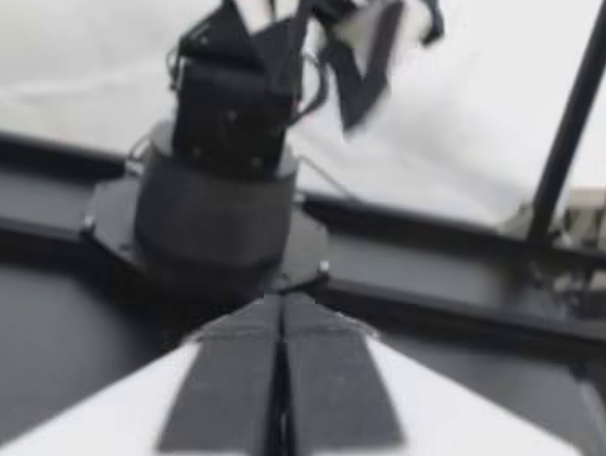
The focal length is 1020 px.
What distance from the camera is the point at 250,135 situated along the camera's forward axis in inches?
28.68

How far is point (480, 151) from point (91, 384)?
0.56 meters

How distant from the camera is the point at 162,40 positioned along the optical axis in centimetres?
110.7

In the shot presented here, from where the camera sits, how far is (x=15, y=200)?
0.86 m

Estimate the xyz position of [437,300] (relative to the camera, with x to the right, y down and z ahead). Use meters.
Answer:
(0.108, 0.058, 0.820)

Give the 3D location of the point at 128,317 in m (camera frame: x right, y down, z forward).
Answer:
(-0.125, 0.064, 0.731)

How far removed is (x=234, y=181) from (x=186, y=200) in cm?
4.0

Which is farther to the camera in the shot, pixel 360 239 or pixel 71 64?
pixel 71 64

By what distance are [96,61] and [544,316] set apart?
54.5 cm

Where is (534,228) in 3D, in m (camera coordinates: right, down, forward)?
(0.226, 0.000, 0.997)

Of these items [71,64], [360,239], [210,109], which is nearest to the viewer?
[210,109]

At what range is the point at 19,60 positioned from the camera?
3.515 feet

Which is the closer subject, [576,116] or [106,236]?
[106,236]

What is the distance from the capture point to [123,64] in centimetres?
110.6

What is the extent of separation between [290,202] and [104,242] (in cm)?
14.4

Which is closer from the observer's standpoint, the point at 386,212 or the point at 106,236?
the point at 106,236

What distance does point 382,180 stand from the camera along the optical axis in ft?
3.51

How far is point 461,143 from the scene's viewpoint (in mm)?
1079

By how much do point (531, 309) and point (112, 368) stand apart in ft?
1.25

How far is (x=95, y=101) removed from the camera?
1.10 metres

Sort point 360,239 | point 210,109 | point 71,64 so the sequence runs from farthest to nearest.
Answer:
point 71,64 → point 360,239 → point 210,109

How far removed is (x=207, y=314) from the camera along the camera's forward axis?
2.454 ft

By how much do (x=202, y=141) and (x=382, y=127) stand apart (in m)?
0.41
